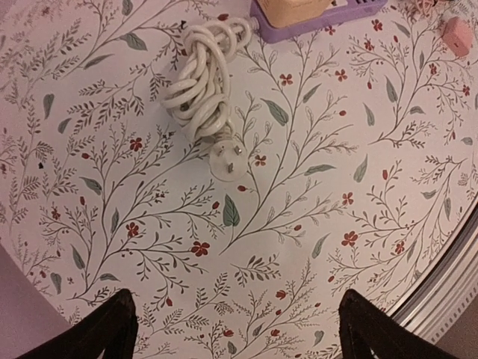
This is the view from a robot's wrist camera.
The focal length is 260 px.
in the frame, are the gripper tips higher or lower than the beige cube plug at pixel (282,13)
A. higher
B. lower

B. lower

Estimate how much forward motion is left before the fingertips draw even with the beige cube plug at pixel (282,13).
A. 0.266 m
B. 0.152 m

B. 0.152 m

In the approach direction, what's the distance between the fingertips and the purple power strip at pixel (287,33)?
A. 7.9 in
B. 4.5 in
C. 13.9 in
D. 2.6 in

A. 7.9 in

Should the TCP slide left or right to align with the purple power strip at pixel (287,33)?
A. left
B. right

B. right

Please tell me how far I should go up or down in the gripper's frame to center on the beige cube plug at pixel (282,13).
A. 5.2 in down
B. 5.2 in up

B. 5.2 in up

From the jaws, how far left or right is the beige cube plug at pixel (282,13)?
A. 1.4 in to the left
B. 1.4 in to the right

B. 1.4 in to the right

